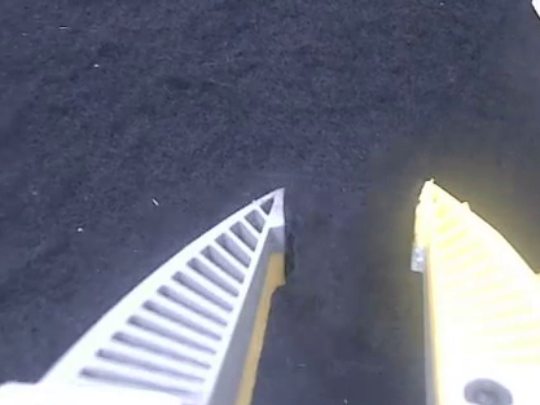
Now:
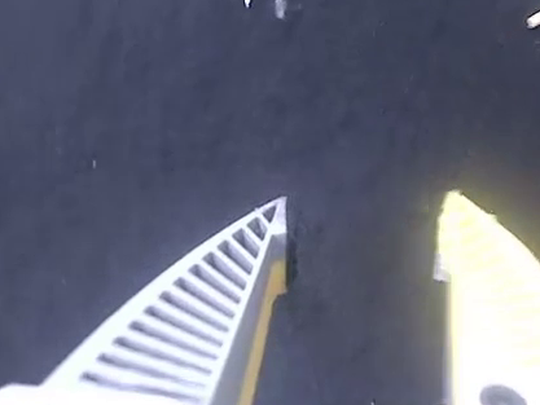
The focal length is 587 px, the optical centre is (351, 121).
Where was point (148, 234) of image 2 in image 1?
[140, 162]
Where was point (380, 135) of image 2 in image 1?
[413, 124]
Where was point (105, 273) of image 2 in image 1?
[82, 192]
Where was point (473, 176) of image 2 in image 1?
[500, 193]
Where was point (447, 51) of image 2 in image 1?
[500, 56]
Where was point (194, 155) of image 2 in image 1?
[210, 91]
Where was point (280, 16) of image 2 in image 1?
out of view
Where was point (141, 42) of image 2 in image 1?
out of view
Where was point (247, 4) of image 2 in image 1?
out of view
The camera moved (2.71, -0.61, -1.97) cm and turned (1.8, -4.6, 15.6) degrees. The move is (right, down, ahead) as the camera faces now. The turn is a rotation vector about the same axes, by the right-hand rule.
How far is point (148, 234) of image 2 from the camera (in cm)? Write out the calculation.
Match in image 1: (140, 162)
Lens distortion: small
Without the rotation = (140, 162) rotated by (-1.8, 4.6, -15.6) degrees = (211, 227)
Shift in x = 211 - 148 = 63 px
Pixels from centre = 211 - 351 = -140 px
Depth = (focal length * move right - pixels from centre * move ahead) / shift = (587 * 2.71 - (-140) * (-1.97)) / 63 = (1590.77 - 275.8) / 63 = 1314.97 / 63 = 20.9 cm
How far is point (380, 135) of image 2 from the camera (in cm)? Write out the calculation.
Match in image 1: (413, 124)
Lens distortion: small
Without the rotation = (413, 124) rotated by (-1.8, 4.6, -15.6) degrees = (462, 119)
Shift in x = 462 - 380 = 82 px
Pixels from centre = 462 - 351 = 111 px
Depth = (focal length * move right - pixels from centre * move ahead) / shift = (587 * 2.71 - 111 * (-1.97)) / 82 = (1590.77 - (-218.67)) / 82 = 1809.44 / 82 = 22.1 cm
